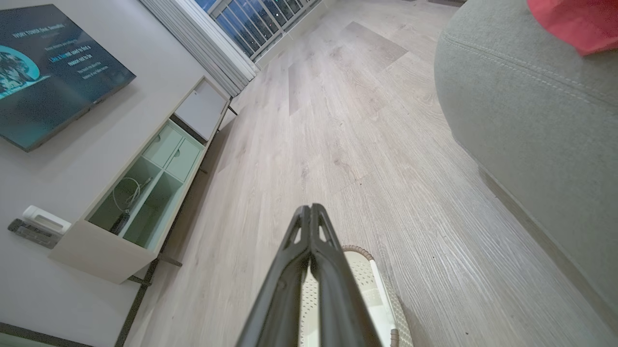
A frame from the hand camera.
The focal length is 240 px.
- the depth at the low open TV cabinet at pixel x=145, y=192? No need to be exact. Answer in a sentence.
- The depth of the low open TV cabinet at pixel x=145, y=192 is 1.36 m.
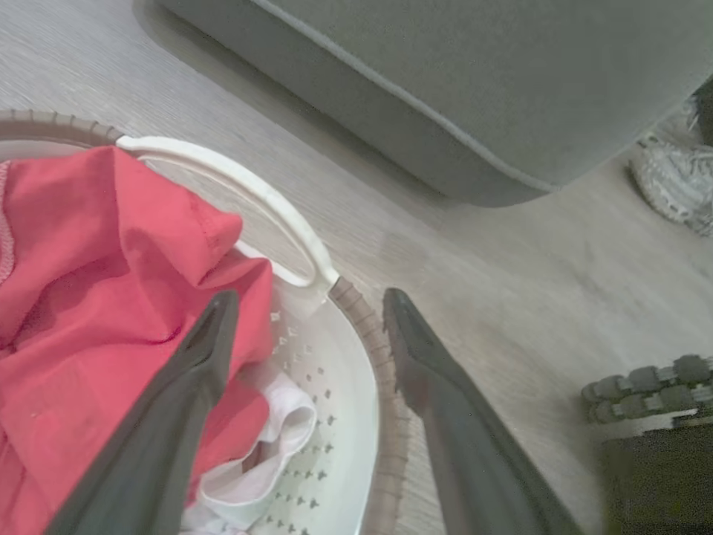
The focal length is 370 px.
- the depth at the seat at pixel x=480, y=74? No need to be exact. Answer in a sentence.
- The depth of the seat at pixel x=480, y=74 is 0.31 m.
